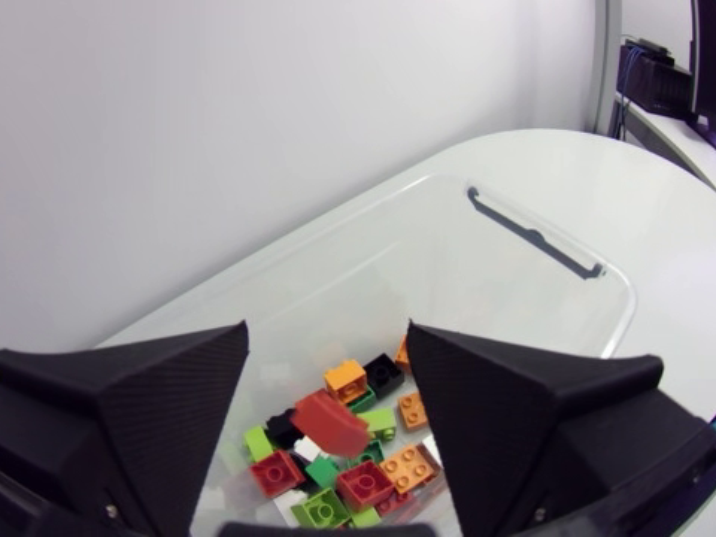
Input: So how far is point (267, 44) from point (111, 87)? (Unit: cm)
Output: about 19.9 cm
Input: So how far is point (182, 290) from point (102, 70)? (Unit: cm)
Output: about 32.7 cm
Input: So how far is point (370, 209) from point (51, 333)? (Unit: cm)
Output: about 48.1 cm
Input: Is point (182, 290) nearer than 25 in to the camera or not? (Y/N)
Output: Y
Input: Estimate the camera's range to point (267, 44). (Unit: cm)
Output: about 34.1 cm
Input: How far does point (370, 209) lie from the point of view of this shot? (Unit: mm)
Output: about 236 mm
